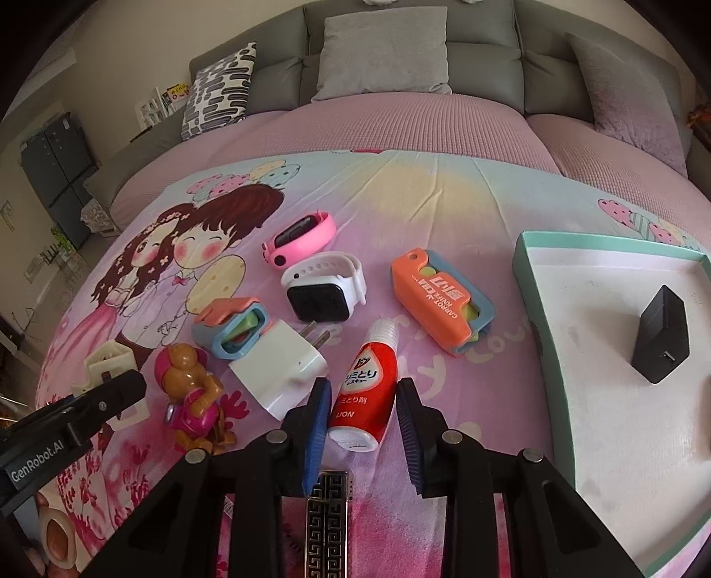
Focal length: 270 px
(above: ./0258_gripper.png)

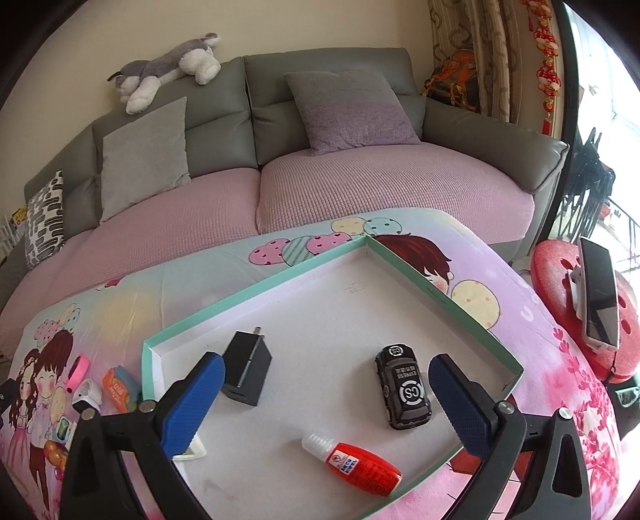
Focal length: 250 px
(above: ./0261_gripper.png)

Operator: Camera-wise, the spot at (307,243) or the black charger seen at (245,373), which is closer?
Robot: black charger seen at (245,373)
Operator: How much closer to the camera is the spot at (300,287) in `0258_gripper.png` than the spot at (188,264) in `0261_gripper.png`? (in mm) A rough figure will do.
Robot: 187
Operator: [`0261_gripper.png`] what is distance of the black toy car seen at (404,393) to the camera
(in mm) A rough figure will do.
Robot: 156
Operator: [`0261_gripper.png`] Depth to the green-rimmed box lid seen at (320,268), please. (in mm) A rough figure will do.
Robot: 281
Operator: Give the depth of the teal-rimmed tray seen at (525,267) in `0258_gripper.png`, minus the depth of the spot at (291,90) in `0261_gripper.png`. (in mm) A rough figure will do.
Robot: -549
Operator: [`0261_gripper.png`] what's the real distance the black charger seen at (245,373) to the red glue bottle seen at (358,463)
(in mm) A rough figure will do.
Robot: 104
